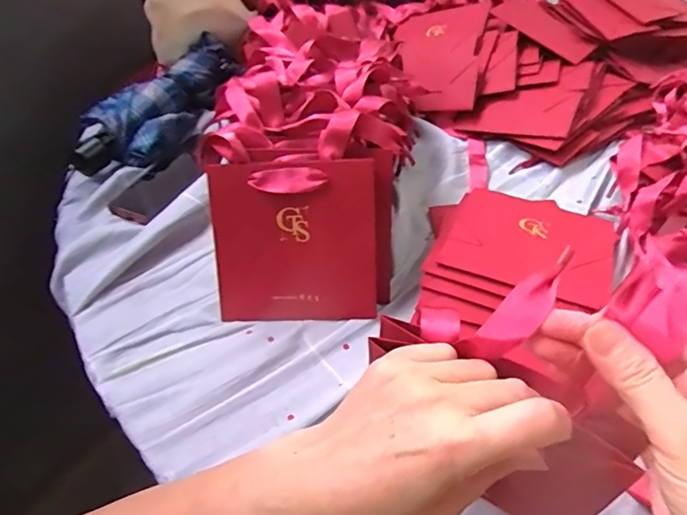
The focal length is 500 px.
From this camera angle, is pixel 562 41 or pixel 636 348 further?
pixel 562 41

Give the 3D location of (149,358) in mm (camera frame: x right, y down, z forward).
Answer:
(-166, 87, 426)

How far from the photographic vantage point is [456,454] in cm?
20.0

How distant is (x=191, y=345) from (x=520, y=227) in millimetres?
323

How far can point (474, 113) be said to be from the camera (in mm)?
640

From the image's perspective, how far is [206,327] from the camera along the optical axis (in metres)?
0.448

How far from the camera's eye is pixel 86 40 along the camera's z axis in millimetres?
790

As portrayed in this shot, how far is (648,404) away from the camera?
19.3 cm

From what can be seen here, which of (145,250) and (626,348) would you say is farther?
(145,250)

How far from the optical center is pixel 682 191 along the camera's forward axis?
0.460 metres

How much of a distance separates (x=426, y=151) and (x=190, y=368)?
384mm

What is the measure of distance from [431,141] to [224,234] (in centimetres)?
31.5

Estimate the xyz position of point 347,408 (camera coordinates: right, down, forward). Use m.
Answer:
(0.002, 0.073, 0.241)

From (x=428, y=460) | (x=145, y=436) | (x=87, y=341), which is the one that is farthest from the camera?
(x=87, y=341)

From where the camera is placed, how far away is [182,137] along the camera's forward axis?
2.097ft

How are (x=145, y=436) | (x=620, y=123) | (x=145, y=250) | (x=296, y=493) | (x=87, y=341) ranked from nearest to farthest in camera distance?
1. (x=296, y=493)
2. (x=145, y=436)
3. (x=87, y=341)
4. (x=145, y=250)
5. (x=620, y=123)

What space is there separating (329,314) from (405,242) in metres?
0.117

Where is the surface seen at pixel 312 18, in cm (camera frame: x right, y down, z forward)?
(-3.8, -29.1, 60.7)

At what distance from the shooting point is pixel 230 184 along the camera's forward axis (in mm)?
415

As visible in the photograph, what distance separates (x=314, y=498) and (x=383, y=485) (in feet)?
0.110

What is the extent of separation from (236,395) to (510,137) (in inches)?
17.49

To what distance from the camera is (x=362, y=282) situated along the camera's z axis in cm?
43.5

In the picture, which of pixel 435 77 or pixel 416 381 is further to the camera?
pixel 435 77
